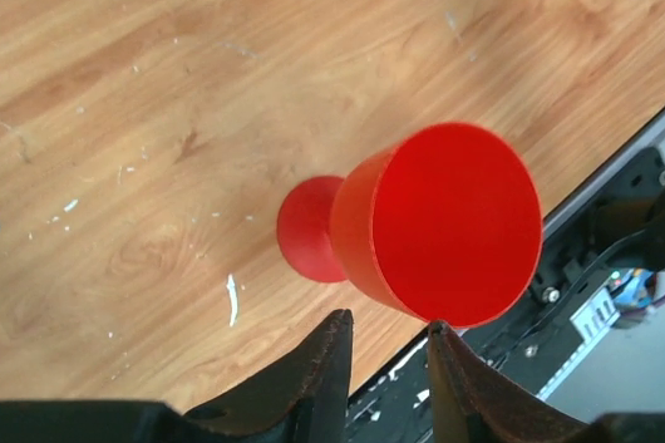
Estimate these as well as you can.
how much to nudge the hand left or right for the spot seen at <634, 225>
Measure in cm. Roughly is fine.
=> 19cm to the right to line up with the spot seen at <634, 225>.
how far ahead of the gripper tips is the spot seen at <634, 225> along its axis
Measure in cm. Roughly is fine.
=> It's 20cm.
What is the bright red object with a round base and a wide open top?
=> A goblet-shaped cup
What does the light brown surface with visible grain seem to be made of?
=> It seems to be made of wood or a wood-look laminate.
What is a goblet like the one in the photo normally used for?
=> Drinking
